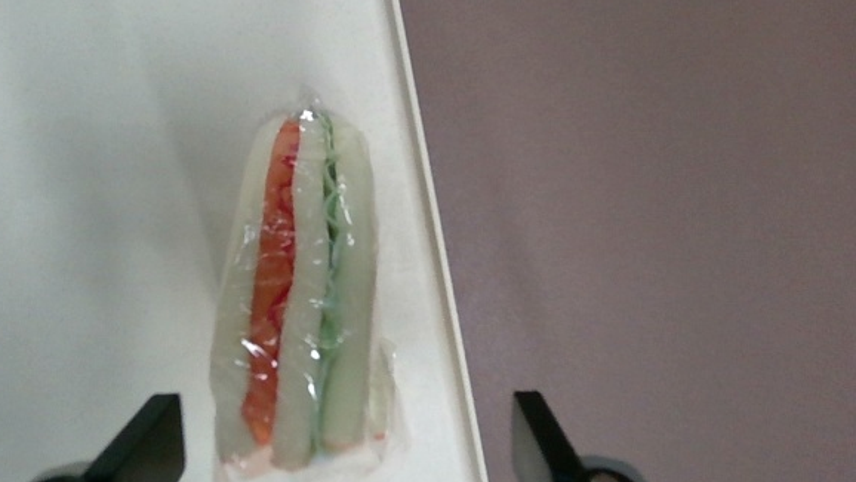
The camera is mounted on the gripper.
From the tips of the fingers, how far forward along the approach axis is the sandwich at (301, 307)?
0.031 m
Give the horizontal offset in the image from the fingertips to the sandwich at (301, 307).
0.018 m left
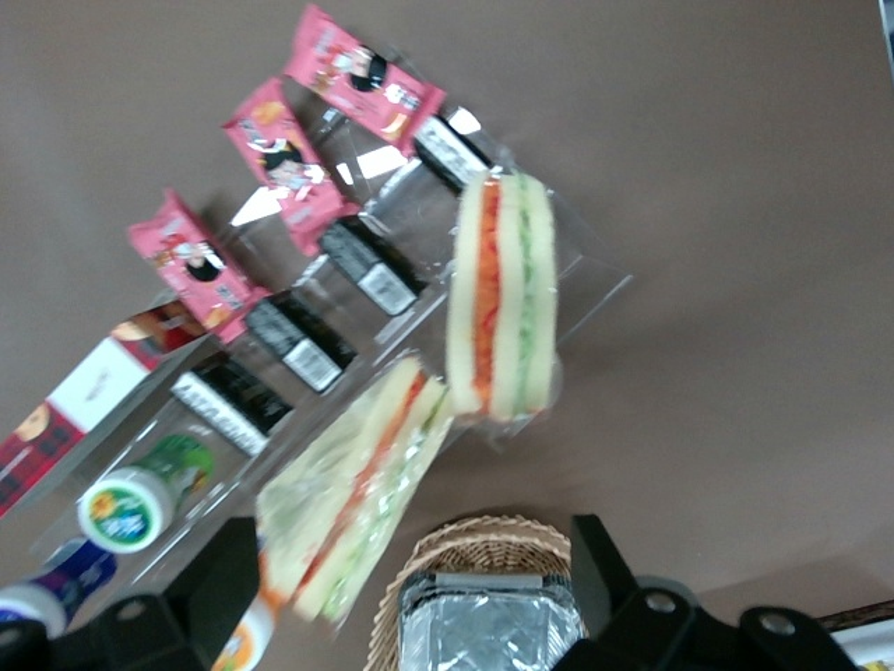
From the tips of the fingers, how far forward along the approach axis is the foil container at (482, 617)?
0.308 m
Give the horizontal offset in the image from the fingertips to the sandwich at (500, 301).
0.033 m right
